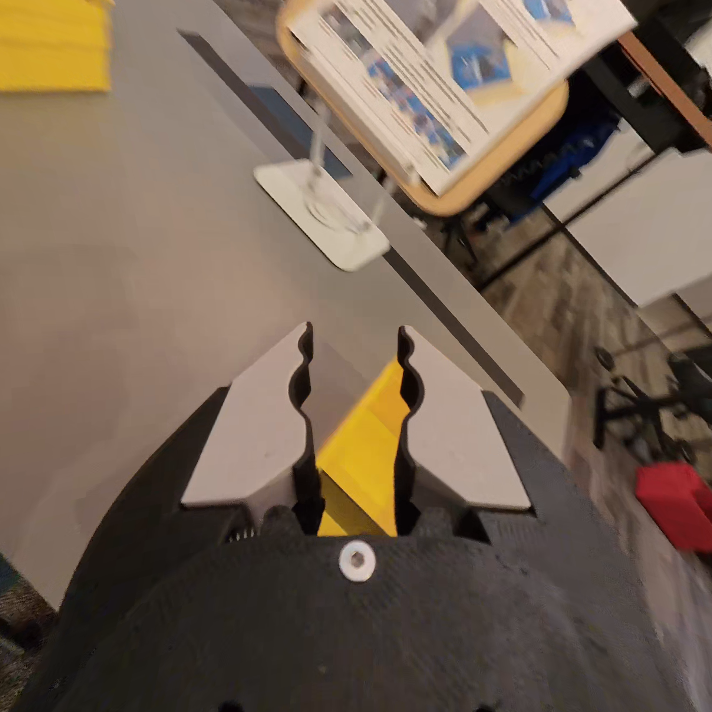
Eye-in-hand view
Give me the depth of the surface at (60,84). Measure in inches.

14.7 in.

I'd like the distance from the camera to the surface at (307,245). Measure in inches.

19.0 in.

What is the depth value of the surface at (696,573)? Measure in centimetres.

190.9 cm.

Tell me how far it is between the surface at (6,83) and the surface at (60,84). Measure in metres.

0.054 m.

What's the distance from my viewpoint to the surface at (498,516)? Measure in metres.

0.060 m.

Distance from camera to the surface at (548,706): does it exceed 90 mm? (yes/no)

No.

